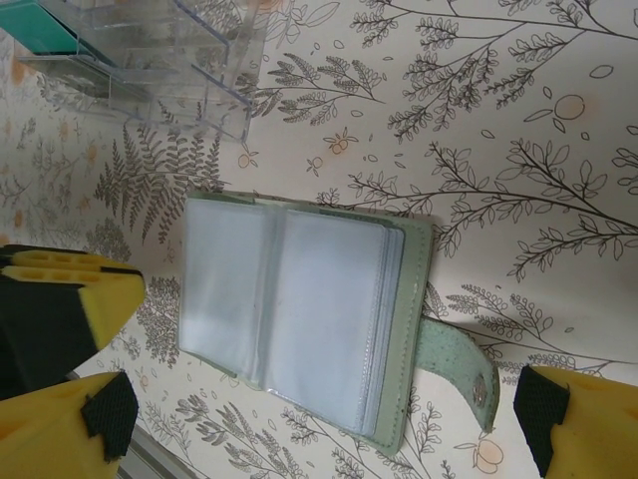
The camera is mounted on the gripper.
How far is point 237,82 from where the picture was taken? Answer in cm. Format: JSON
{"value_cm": 22.8}

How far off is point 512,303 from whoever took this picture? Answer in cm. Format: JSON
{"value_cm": 14.7}

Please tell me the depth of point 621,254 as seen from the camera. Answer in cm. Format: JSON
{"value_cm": 12.8}

